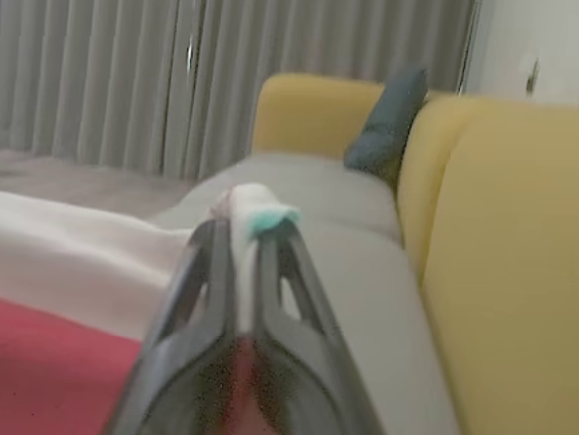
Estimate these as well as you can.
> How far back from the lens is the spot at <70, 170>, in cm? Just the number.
353
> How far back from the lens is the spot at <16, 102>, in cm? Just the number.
383
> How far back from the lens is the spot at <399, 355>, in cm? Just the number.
83
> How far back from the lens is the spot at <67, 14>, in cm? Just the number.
370
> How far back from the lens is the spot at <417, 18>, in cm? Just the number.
357
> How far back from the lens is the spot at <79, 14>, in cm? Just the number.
370
